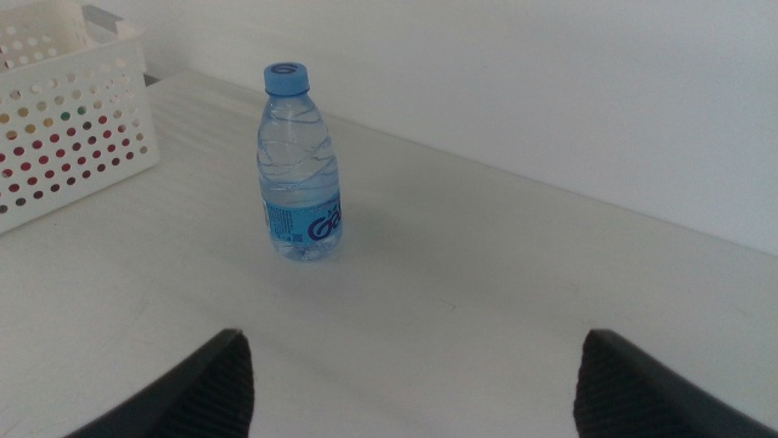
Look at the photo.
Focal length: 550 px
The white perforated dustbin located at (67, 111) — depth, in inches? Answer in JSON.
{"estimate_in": 19.6}

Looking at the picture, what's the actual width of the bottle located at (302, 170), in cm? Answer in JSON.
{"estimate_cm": 6.0}

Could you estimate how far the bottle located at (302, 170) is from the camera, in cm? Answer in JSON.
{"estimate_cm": 42.0}

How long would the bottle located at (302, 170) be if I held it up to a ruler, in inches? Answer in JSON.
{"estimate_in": 6.5}

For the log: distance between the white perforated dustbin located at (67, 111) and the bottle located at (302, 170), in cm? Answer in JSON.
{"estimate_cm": 24.3}

